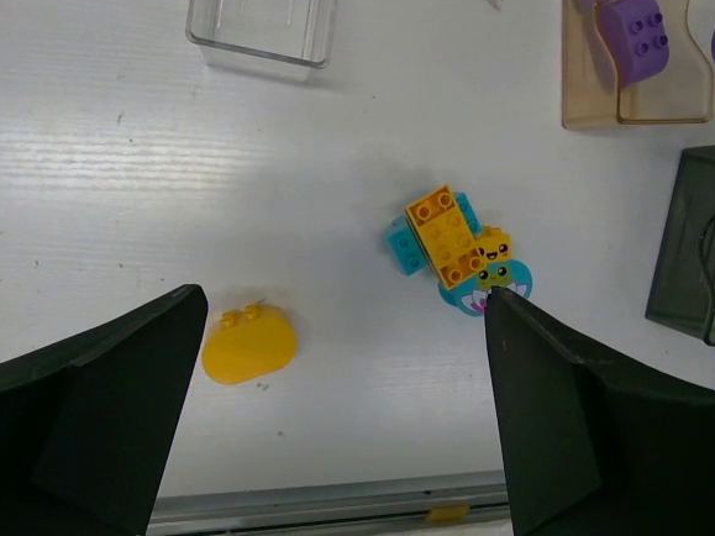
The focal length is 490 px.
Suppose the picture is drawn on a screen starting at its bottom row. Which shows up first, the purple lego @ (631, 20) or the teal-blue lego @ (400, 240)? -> the teal-blue lego
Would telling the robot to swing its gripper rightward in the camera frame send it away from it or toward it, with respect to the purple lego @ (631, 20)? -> toward it
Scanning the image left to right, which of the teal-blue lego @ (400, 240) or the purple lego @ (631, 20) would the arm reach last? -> the purple lego
